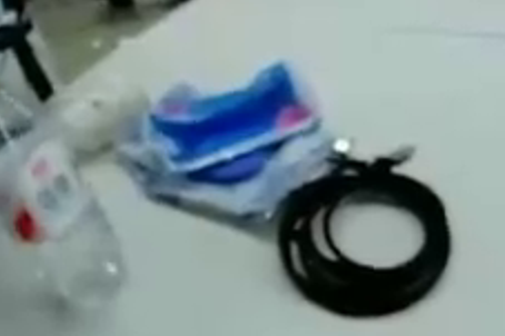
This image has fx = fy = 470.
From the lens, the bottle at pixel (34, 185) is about 261 mm away.
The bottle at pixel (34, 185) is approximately 54 mm in width.
